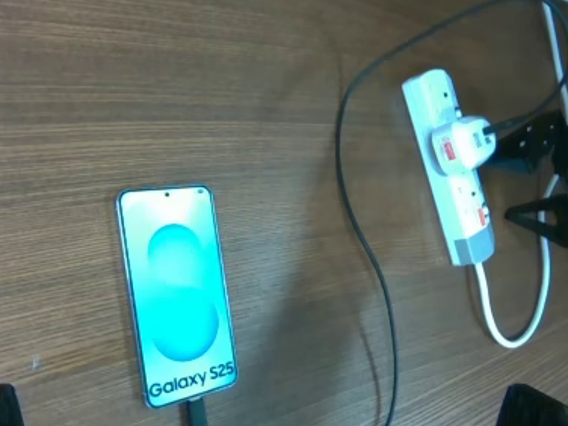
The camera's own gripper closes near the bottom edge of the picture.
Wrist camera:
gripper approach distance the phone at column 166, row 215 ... 23.6 centimeters
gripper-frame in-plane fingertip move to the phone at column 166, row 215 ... left: 6.6 centimeters / down: 6.2 centimeters
